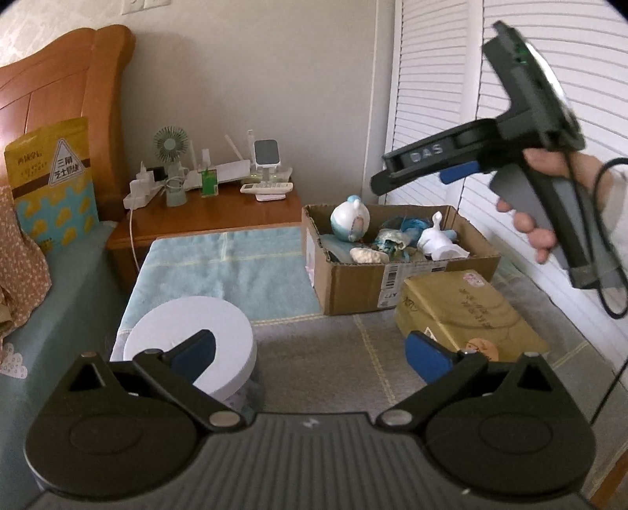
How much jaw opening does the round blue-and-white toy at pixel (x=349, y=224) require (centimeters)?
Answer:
4.9 cm wide.
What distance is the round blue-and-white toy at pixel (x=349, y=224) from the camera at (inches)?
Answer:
12.9 in or so.
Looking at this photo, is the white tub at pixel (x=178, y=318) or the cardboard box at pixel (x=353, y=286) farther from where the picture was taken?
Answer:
My answer is the cardboard box.
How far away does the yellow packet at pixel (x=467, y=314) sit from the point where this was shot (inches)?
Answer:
The camera is 8.4 in from the yellow packet at pixel (x=467, y=314).
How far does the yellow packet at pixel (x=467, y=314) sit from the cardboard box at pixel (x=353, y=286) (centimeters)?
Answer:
~10.9 cm
